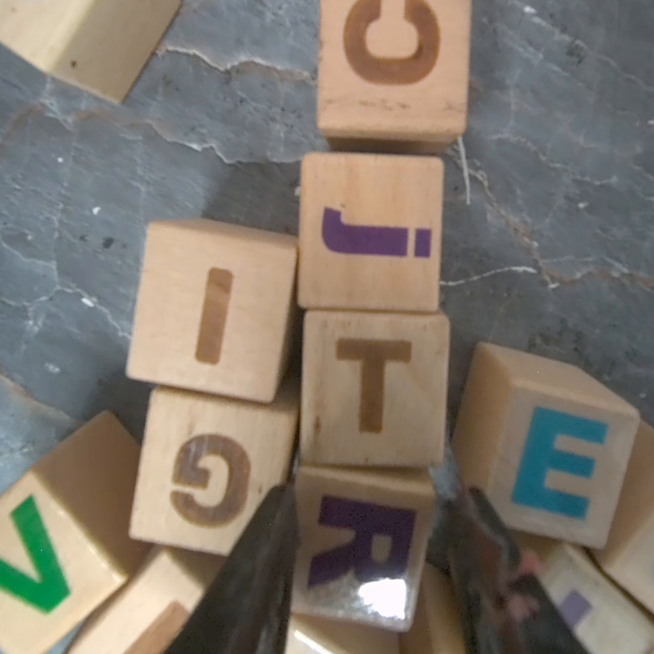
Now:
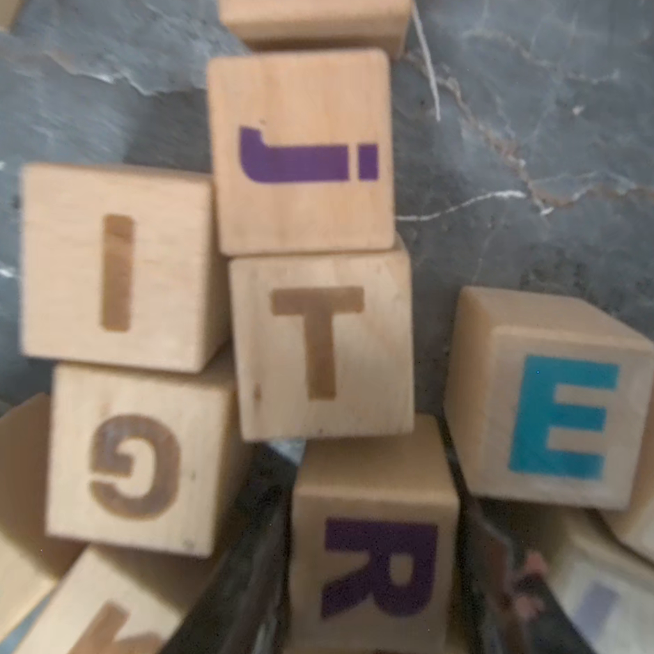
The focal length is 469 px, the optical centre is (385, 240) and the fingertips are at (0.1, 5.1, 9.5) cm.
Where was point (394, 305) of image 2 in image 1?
[435, 359]
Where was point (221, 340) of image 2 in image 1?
[287, 376]
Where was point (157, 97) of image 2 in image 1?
[236, 166]
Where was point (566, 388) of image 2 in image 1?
[564, 439]
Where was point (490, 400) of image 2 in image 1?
[503, 442]
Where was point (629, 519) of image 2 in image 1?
[611, 555]
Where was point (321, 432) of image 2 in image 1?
[367, 460]
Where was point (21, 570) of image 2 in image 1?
[97, 566]
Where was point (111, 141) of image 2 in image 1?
[193, 198]
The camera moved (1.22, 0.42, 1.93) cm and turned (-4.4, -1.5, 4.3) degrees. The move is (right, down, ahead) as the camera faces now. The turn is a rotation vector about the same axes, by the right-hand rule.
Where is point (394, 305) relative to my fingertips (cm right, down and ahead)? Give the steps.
Same point in image 1: (435, 359)
Lens distortion: small
Corrected for the turn = (435, 359) rotated by (4.4, 1.5, -4.3) degrees = (454, 317)
Parallax in x = 454 - 394 = 60 px
Pixels from centre = 454 - 385 = 69 px
Depth = (focal length * move right - pixels from centre * move ahead) / parallax = (469 * 1.22 - 69 * 1.93) / 60 = (572.18 - 133.17) / 60 = 439.01 / 60 = 7.3 cm
Right of the camera = (x - centre x) * depth / focal length = (394 - 385) * 7.3 / 469 = 0.1 cm
Down from the camera = (y - centre y) * depth / focal length = (305 - 240) * 7.3 / 469 = 1.0 cm
From the fingertips = (right, down, depth) - fingertips = (0.1, 1.0, 7.3) - (0.1, 5.1, 9.5) = (0.0, -4.1, -2.2) cm
Between the fingers? no
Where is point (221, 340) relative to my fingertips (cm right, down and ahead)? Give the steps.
Same point in image 1: (287, 376)
Lens distortion: small
Corrected for the turn = (287, 376) rotated by (4.4, 1.5, -4.3) degrees = (310, 343)
Parallax in x = 310 - 221 = 89 px
Pixels from centre = 310 - 385 = -75 px
Depth = (focal length * move right - pixels from centre * move ahead) / parallax = (469 * 1.22 - (-75) * 1.93) / 89 = (572.18 - (-144.75)) / 89 = 716.93 / 89 = 8.1 cm
Right of the camera = (x - centre x) * depth / focal length = (221 - 385) * 8.1 / 469 = -2.8 cm
Down from the camera = (y - centre y) * depth / focal length = (340 - 240) * 8.1 / 469 = 1.7 cm
From the fingertips = (right, down, depth) - fingertips = (-2.8, 1.7, 8.1) - (0.1, 5.1, 9.5) = (-2.9, -3.4, -1.4) cm
Between the fingers? no
